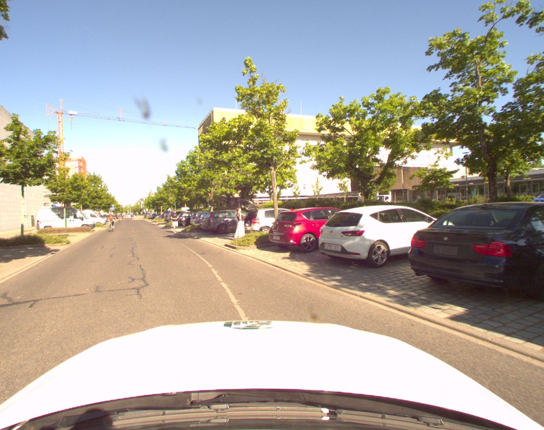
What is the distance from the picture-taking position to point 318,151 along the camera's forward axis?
70.2 ft

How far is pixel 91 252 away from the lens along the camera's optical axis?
12.4 m

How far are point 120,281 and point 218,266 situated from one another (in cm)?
267

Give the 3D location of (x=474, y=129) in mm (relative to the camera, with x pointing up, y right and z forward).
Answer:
(4007, 9474, 14934)

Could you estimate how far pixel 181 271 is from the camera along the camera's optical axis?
756cm

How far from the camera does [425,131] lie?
14689mm

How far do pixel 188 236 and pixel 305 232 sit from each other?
11723mm

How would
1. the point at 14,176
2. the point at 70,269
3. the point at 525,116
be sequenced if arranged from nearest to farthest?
the point at 70,269
the point at 525,116
the point at 14,176

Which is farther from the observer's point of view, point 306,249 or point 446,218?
point 306,249

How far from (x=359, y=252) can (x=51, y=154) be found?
56.3ft

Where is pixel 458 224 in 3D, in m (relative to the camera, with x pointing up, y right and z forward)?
(-0.16, 3.16, 5.45)

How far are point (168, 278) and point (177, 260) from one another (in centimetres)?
248

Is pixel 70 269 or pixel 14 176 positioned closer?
pixel 70 269

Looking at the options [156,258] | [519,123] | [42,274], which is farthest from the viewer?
[519,123]

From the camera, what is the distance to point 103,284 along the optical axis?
21.0 feet

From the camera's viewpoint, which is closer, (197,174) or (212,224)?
(212,224)

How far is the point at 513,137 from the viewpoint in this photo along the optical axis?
13.0m

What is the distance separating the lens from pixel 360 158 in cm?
2026

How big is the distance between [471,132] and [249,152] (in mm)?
10676

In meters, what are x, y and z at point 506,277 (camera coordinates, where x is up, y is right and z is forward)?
(-0.86, 3.25, 4.53)

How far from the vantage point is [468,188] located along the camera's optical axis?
181ft

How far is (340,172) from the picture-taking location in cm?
1948

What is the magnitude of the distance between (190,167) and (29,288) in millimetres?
17923
